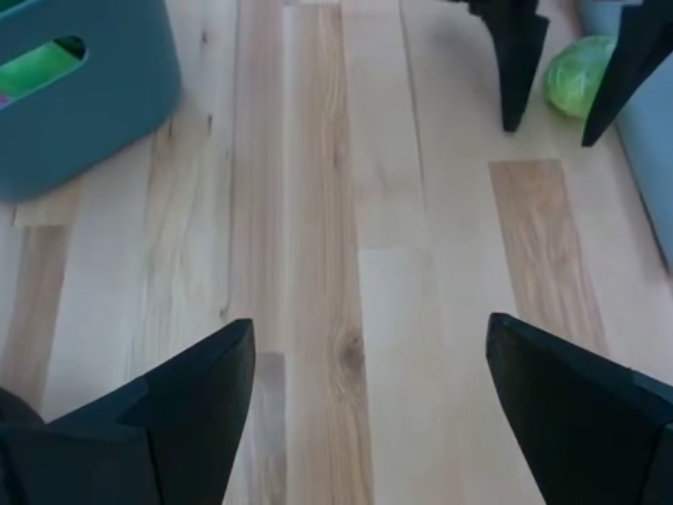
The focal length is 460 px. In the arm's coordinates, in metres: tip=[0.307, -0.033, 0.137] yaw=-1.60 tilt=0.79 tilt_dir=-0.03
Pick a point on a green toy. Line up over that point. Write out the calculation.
Green toy: at (575, 73)
Where the gripper would land: (348, 409)
Error right in the picture ~ 0.141 m
Error up in the picture ~ 0.188 m
Picture right, in the arm's axes = (cos(yaw), sin(yaw)) = (cos(-1.60), sin(-1.60)) = (-0.029, -1.000)
Picture up, in the arm's axes = (-sin(yaw), cos(yaw)) = (1.000, -0.029)
Move = error right * picture right + error up * picture up = 0.141 * (-0.029, -1.000) + 0.188 * (1.000, -0.029) = (0.184, -0.146) m
Goal = tip + move = (0.307, -0.033) + (0.184, -0.146) = (0.491, -0.179) m
Distance to move = sqrt(0.184**2 + (-0.146)**2) = 0.235 m
Lined up already (within 0.02 m)? 0.235 >= 0.02, so no
